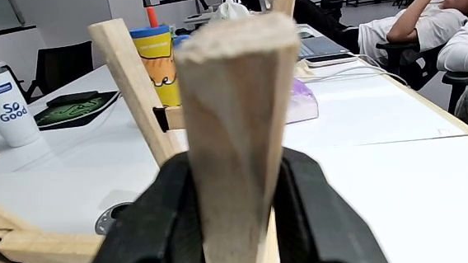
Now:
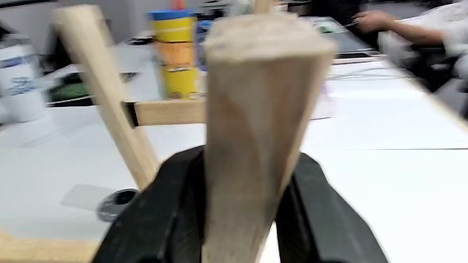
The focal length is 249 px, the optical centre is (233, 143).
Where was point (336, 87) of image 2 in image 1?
[319, 89]
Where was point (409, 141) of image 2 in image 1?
[392, 131]
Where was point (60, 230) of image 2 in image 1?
hidden
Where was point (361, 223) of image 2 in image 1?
on the gripper
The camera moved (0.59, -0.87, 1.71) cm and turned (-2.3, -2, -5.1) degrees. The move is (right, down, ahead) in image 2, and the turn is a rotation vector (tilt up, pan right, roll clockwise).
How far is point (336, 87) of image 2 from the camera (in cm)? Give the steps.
Same point in image 1: (319, 89)
Lens distortion: small
With the camera's turn undone = (319, 89) rotated by (2.3, 2, 5.1) degrees = (335, 86)
Disparity in x = 335 - 336 = -1 px, too small to triangulate
Depth by eye ≈ 60.8 cm
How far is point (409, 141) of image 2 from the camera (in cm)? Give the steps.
Same point in image 1: (392, 131)
Lens distortion: small
With the camera's turn undone = (392, 131) rotated by (2.3, 2, 5.1) degrees = (406, 136)
Disparity in y = 136 - 141 = -5 px, too small to triangulate
Depth by eye ≈ 40.2 cm
